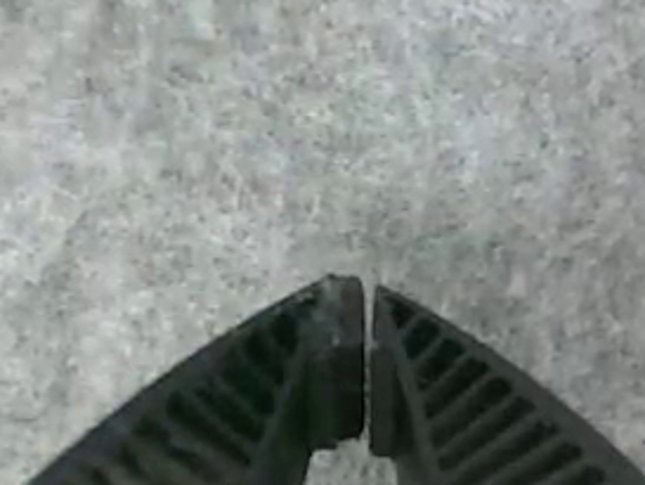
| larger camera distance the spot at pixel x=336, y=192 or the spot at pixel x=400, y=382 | the spot at pixel x=336, y=192 |
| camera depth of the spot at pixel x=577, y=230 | 137mm |
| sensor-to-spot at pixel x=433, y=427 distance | 103mm |
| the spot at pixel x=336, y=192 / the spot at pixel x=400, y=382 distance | 35mm |
